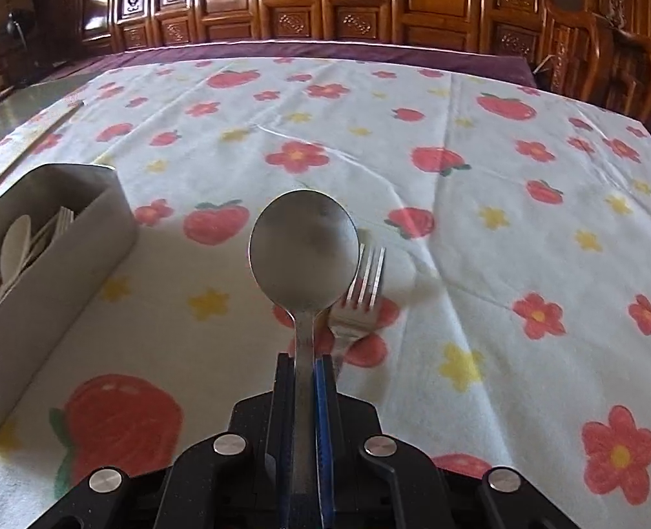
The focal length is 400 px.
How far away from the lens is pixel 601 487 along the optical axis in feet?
0.456

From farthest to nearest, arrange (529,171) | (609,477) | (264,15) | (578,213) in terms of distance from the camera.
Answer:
(264,15), (529,171), (578,213), (609,477)

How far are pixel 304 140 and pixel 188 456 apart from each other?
34.5 cm

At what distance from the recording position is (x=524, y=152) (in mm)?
358

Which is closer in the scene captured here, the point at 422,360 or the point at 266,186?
the point at 422,360

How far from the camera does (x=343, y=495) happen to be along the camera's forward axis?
7.0cm

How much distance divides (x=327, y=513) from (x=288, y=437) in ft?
0.069

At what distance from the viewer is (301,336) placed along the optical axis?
137mm

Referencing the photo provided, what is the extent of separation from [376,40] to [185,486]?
4.203 feet

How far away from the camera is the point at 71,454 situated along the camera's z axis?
0.160m

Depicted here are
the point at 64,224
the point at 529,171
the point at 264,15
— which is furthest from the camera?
the point at 264,15

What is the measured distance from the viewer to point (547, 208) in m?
0.293

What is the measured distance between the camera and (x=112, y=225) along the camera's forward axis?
0.807 feet

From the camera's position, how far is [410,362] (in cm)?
20.1

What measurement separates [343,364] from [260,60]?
1.878ft

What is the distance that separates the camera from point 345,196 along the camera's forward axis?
12.03 inches

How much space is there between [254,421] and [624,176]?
442mm

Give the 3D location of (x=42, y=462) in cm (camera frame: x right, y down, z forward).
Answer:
(-15.1, 10.7, 15.4)

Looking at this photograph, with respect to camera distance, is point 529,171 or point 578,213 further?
point 529,171

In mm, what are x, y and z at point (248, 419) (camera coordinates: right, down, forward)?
(-19, 38, 91)

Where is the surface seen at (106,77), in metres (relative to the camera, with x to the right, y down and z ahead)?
(-0.441, -0.387, 0.660)

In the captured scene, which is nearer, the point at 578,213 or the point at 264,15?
the point at 578,213

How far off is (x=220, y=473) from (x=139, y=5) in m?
1.772
